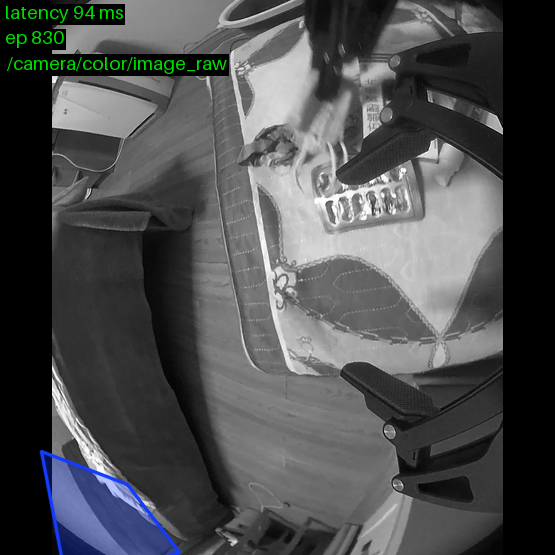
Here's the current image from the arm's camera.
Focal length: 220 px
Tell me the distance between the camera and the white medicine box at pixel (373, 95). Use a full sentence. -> The z-distance from the camera to the white medicine box at pixel (373, 95) is 13.9cm.
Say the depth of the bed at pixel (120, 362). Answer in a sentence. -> The camera's distance to the bed at pixel (120, 362) comes out to 49.8cm.
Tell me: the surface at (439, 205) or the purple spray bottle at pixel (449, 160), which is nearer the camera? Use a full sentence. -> Between the surface at (439, 205) and the purple spray bottle at pixel (449, 160), the one that comes first in depth is the purple spray bottle at pixel (449, 160).
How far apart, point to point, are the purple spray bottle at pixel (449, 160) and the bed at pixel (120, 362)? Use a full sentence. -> Taking depth into account, the purple spray bottle at pixel (449, 160) and the bed at pixel (120, 362) are 78.9cm apart.
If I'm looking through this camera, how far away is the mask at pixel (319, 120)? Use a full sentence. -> The distance between the lens and the mask at pixel (319, 120) is 15.4cm.
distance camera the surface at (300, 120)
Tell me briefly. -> The depth of the surface at (300, 120) is 15.1cm.
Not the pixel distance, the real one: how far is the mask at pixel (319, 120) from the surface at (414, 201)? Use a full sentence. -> The surface at (414, 201) lies at a distance from the mask at pixel (319, 120) of about 10.8cm.
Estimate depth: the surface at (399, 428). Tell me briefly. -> The camera is separated from the surface at (399, 428) by 5.7cm.
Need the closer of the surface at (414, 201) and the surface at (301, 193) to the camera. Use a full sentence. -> Measured from the camera, the closer of the surface at (414, 201) and the surface at (301, 193) is the surface at (414, 201).
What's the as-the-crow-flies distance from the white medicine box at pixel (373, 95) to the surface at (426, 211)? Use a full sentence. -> Going straight from the white medicine box at pixel (373, 95) to the surface at (426, 211) covers 11.9cm.
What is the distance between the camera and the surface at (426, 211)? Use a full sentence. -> The distance between the lens and the surface at (426, 211) is 15.8cm.
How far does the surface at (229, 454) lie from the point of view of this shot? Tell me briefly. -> The depth at the surface at (229, 454) is 71.2cm.
